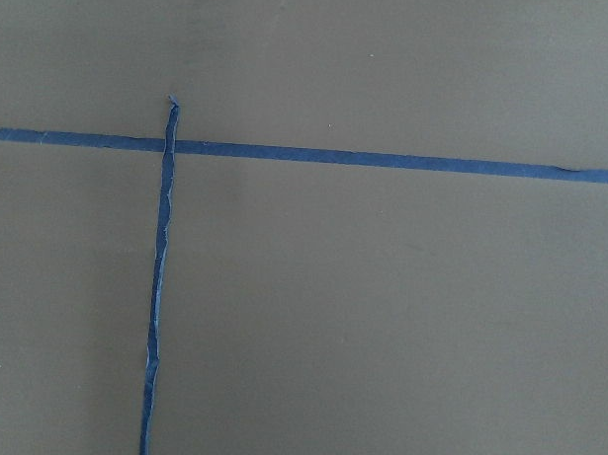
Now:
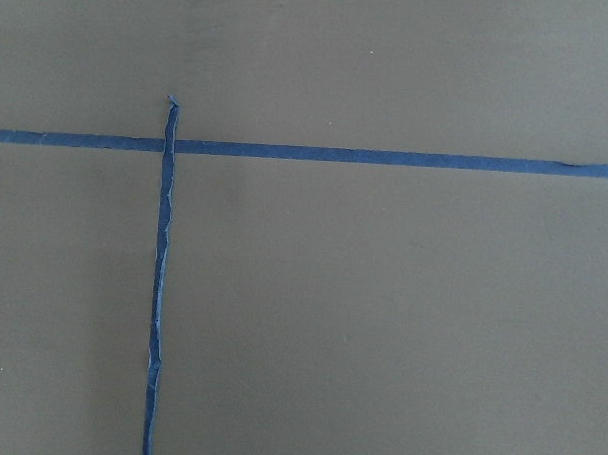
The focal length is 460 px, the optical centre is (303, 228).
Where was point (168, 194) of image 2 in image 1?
[168, 194]
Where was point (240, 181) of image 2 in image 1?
[240, 181]
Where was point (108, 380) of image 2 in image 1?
[106, 378]
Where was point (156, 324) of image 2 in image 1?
[155, 323]
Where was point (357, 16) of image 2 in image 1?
[358, 19]
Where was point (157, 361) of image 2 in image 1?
[155, 360]
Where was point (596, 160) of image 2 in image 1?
[593, 165]
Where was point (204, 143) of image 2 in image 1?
[204, 144]
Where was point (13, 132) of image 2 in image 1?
[13, 130]
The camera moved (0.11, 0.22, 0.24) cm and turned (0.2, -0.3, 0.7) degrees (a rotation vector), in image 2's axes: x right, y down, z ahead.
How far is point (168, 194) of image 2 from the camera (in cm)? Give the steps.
Match in image 1: (168, 194)
Lens distortion: small
Without the rotation = (168, 194) rotated by (-0.2, 0.3, -0.7) degrees = (170, 197)
Parallax in y = 197 − 194 = 3 px, too small to triangulate
Depth by eye ≈ 34.5 cm
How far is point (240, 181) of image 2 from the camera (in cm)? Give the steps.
Match in image 1: (240, 181)
Lens distortion: small
Without the rotation = (240, 181) rotated by (-0.2, 0.3, -0.7) degrees = (242, 183)
Parallax in x = 242 − 240 = 2 px, too small to triangulate
Depth by eye ≈ 34.5 cm
